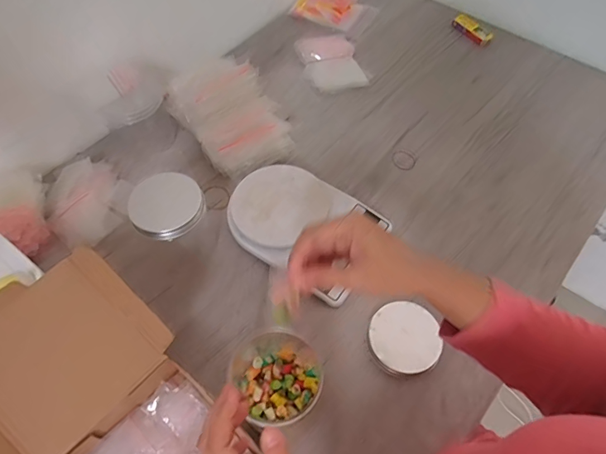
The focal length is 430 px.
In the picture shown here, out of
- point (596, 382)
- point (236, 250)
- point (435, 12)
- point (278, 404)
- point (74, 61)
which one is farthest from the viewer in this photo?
point (435, 12)

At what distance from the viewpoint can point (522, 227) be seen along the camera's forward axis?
0.665 m

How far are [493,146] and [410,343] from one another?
41.2 centimetres

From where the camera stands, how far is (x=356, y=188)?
26.39 inches

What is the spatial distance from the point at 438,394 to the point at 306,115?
47.8 cm

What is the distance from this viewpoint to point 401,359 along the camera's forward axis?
51.0 centimetres

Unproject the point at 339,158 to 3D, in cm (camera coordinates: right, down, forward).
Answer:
(6.0, -11.1, 69.6)

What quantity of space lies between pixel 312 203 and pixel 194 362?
260 mm

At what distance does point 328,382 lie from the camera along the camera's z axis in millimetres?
512

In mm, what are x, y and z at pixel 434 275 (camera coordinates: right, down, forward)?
(108, 39, 349)

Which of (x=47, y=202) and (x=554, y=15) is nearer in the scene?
(x=47, y=202)

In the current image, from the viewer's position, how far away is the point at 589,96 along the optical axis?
86.4 cm

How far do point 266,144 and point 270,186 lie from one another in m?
0.085

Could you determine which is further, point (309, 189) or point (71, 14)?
point (71, 14)

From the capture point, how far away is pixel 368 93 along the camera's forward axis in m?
0.772

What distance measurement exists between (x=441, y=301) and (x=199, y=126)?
1.548 feet

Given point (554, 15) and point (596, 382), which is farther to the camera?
point (554, 15)

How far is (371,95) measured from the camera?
76.6cm

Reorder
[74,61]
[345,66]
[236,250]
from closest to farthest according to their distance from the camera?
[236,250], [74,61], [345,66]

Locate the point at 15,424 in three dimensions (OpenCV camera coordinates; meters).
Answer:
(-0.289, 0.199, 0.429)

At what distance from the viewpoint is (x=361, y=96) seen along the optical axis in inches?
30.36

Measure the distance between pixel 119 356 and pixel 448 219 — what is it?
54.0cm

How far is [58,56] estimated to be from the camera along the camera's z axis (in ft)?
2.207
